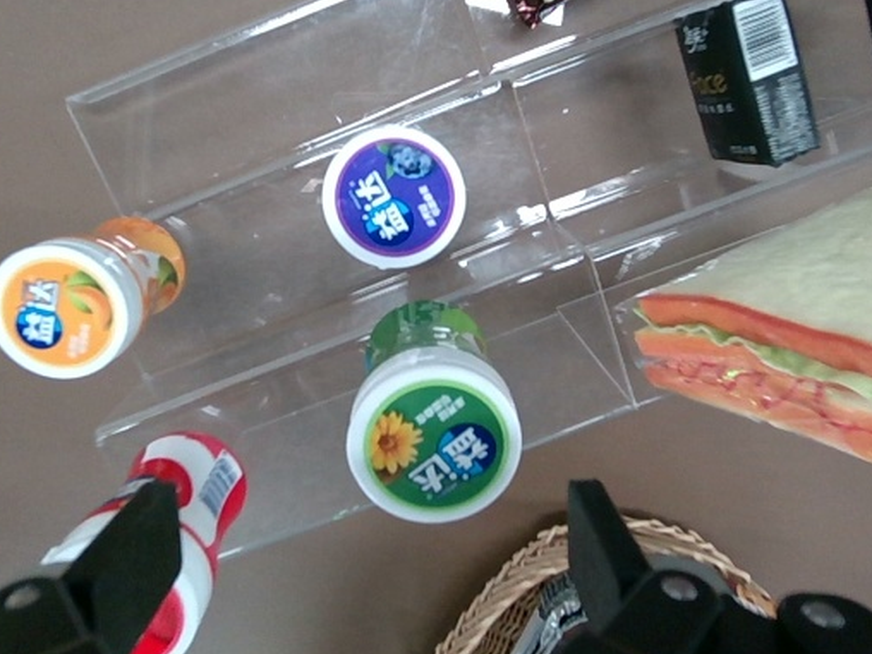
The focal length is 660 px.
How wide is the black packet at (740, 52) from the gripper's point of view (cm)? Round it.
5 centimetres.
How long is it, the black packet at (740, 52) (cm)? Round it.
7 centimetres.
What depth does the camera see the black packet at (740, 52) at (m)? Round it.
0.27 metres.
